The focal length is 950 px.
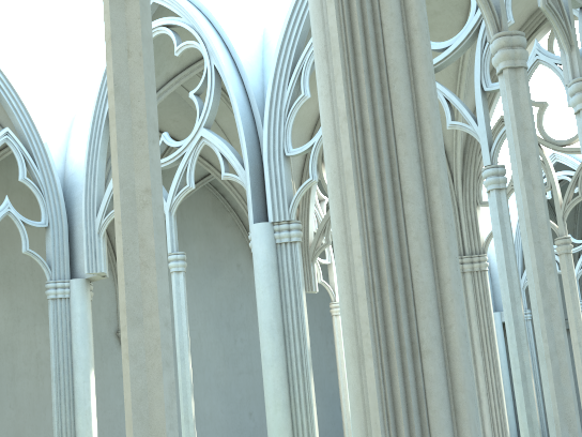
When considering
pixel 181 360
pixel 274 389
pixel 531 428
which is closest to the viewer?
pixel 531 428

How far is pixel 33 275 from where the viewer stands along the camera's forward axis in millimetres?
18272

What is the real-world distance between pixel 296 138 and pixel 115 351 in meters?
6.08

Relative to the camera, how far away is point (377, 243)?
14.5ft

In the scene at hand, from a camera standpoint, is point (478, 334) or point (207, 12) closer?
point (207, 12)

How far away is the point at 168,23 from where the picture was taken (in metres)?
12.8

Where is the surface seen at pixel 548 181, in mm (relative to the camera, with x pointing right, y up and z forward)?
(3877, 557, 14107)

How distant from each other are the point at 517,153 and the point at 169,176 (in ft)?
47.8

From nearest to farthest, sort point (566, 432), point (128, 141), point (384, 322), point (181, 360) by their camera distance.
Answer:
point (128, 141), point (384, 322), point (566, 432), point (181, 360)

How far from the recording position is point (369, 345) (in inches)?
169

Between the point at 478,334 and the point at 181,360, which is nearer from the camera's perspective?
the point at 181,360

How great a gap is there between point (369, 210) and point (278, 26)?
9079 millimetres

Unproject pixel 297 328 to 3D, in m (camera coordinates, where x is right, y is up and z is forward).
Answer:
(0.08, -1.25, 10.84)

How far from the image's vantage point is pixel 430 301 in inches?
172

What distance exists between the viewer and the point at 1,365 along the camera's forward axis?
1733 centimetres

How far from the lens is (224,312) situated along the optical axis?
2206 centimetres

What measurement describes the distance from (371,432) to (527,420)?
16.7ft

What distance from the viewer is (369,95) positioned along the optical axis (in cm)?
458

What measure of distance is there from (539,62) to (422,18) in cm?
493

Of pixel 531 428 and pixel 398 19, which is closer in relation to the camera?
pixel 398 19

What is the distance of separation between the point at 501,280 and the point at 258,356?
1389 cm

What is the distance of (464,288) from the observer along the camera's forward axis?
14519 millimetres

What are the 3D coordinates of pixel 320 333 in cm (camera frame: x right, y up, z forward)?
(77, -300, 2467)
